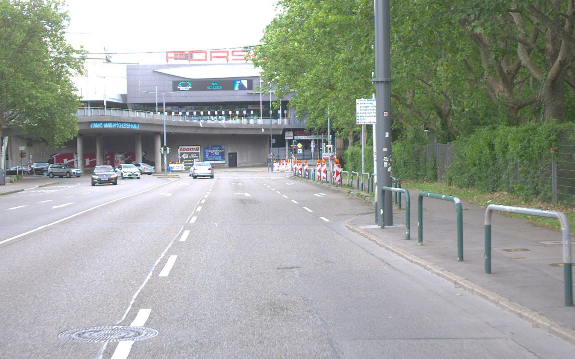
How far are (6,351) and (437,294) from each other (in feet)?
18.1

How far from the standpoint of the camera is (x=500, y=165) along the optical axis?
116 ft

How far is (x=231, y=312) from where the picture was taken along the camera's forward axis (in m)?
10.4

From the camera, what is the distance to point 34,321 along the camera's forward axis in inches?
388

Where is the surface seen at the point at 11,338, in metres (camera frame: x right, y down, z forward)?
(-2.40, 1.42, 8.97)

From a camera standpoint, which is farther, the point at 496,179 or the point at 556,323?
the point at 496,179

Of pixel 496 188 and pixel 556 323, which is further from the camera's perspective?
pixel 496 188

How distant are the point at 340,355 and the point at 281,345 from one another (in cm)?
70

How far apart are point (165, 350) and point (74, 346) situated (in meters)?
0.78

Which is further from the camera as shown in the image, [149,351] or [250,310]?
[250,310]

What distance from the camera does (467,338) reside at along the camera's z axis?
358 inches

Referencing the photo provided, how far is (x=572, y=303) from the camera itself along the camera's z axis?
10447 millimetres

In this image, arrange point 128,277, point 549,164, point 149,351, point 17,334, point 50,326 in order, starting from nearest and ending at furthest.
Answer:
point 149,351 → point 17,334 → point 50,326 → point 128,277 → point 549,164

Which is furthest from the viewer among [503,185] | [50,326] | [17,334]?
[503,185]

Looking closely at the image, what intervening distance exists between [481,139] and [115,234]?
70.5ft

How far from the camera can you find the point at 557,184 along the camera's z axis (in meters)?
27.0

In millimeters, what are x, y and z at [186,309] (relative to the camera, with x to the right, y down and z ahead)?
(-1027, 1380, 10659)

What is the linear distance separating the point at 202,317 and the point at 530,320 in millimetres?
3183

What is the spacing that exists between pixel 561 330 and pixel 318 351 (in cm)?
222

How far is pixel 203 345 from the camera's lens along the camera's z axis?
8582 mm

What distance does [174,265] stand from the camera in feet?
49.5

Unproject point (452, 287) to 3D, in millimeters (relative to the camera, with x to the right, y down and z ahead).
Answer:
(2049, 1360, 12612)

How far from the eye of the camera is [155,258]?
53.0ft
